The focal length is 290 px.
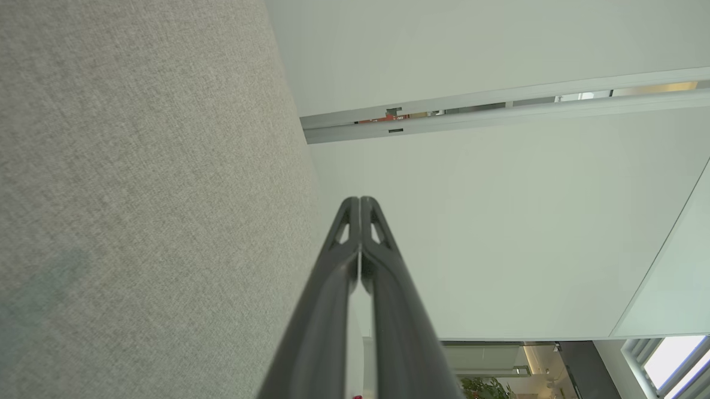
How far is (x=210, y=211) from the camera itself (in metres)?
0.203

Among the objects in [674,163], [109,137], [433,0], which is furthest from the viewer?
[674,163]

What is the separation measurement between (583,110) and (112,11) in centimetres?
82.6

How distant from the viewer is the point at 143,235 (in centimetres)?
15.4

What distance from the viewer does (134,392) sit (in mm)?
145

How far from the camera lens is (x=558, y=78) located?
605mm

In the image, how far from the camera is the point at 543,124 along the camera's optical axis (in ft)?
2.178

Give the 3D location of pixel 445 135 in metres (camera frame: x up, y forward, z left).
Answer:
(0.156, 0.697, -0.220)

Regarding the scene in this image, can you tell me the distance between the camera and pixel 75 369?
0.120 m

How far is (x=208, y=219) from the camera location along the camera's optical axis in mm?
201

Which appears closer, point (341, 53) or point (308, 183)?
point (308, 183)

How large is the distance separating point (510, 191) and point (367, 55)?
50.7 centimetres

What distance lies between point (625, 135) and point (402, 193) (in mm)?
542

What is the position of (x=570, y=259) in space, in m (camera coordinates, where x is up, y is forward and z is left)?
(-0.187, 0.893, -0.667)

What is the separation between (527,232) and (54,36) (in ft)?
3.217

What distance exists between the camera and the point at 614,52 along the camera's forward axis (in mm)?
569

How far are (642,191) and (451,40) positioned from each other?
65.9 cm

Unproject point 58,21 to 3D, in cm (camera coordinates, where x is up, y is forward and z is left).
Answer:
(7.8, 11.6, 13.1)

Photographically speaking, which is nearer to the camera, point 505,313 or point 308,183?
point 308,183

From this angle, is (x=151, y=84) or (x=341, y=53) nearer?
(x=151, y=84)

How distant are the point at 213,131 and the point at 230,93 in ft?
0.147

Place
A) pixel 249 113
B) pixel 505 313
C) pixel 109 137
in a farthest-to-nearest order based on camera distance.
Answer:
pixel 505 313 → pixel 249 113 → pixel 109 137

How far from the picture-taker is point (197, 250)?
190 millimetres
